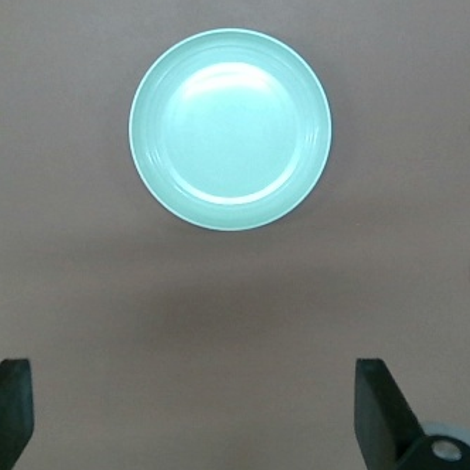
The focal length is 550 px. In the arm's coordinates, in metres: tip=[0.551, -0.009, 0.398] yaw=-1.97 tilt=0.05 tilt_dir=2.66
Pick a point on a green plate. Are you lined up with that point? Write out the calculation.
Green plate: pixel (230, 111)
Spot straight below the gripper: (221, 172)
Gap right in the image ~ 0.011 m
Gap up in the image ~ 0.062 m
Image right, in the arm's axes = (cos(yaw), sin(yaw)) = (cos(-1.97), sin(-1.97)) = (-0.389, -0.921)
Image up, in the arm's axes = (-sin(yaw), cos(yaw)) = (0.921, -0.389)
Move = gap right * image right + gap up * image up = 0.011 * (-0.389, -0.921) + 0.062 * (0.921, -0.389) = (0.053, -0.034) m
Target = tip + move = (0.551, -0.009) + (0.053, -0.034) = (0.604, -0.043) m
Length of the move = sqrt(0.053**2 + (-0.034)**2) = 0.063 m
Lined up (within 0.02 m)? 0.063 >= 0.02, so no
